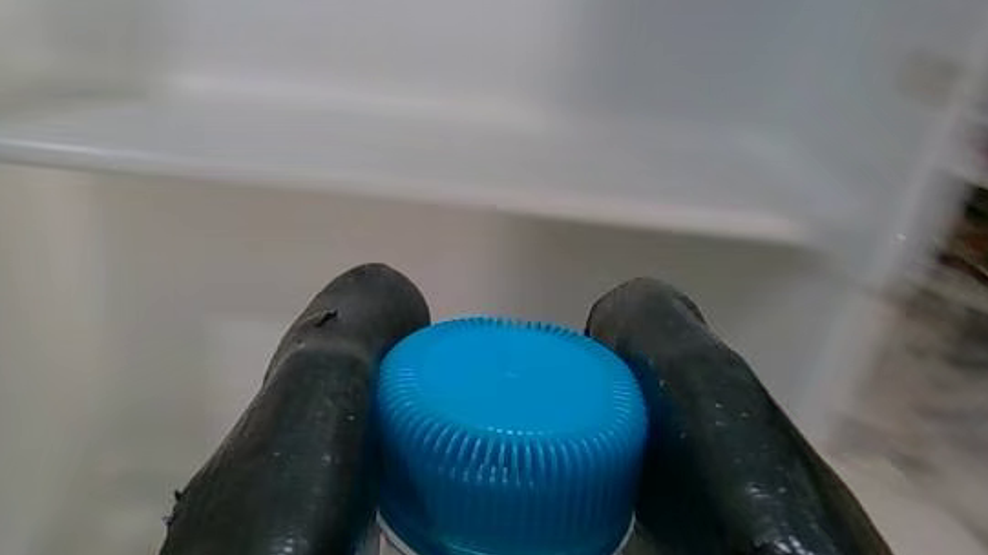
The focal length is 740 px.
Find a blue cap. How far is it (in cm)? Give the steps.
Pixel: (508, 420)
Endpoints: (382, 451), (641, 451)
Span in pixels = 641 - 382 = 259 px
Actual span: about 2.5 cm
Depth = focal length * actual span / span in pixels = 740 * 2.5 / 259 = 7.1 cm
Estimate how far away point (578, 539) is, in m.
0.07
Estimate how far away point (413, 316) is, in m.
0.09
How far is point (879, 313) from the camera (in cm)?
26.0
